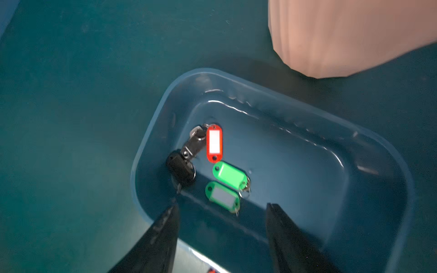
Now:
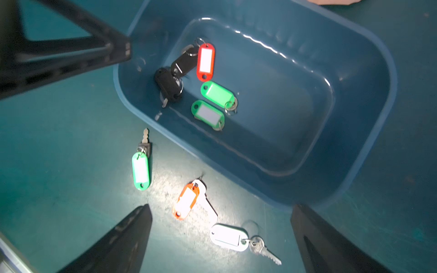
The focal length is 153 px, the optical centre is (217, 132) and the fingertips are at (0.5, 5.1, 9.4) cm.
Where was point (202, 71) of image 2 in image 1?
[212, 153]
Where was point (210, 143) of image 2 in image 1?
[228, 229]
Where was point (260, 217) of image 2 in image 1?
out of view
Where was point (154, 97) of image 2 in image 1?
[167, 184]
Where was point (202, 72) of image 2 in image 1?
[212, 154]
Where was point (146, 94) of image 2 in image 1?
[159, 183]
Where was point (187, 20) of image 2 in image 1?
[193, 103]
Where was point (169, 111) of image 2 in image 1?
[183, 198]
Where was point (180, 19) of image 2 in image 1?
[187, 103]
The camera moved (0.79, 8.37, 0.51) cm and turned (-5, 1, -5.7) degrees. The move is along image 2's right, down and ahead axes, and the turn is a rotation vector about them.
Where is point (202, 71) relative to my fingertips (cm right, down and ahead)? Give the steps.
Same point in image 1: (212, 153)
Lens distortion: small, but non-square pixels can throw off triangulation
Depth by eye ≈ 20.5 cm
Right of the camera ≈ -2.0 cm
Down from the camera ≈ -7.5 cm
Offset = (right, down, depth) - fingertips = (-2.0, -7.5, 20.5) - (0.5, 5.1, 9.4) = (-2.5, -12.6, 11.1) cm
If I closed now, would that point be between the fingertips? no
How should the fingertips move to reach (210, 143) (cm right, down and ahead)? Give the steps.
Same point in image 1: (228, 229)
Lens distortion: small, but non-square pixels can throw off triangulation
Depth by eye ≈ 19.8 cm
Right of the camera = (x - centre x) × depth / focal length = (210 - 217) × 19.8 / 153 = -0.9 cm
Down from the camera = (y - centre y) × depth / focal length = (143 - 132) × 19.8 / 153 = 1.4 cm
Offset = (right, down, depth) - fingertips = (-0.9, 1.4, 19.8) - (0.5, 5.1, 9.4) = (-1.4, -3.7, 10.4) cm
If I closed now, would that point be between the fingertips? no
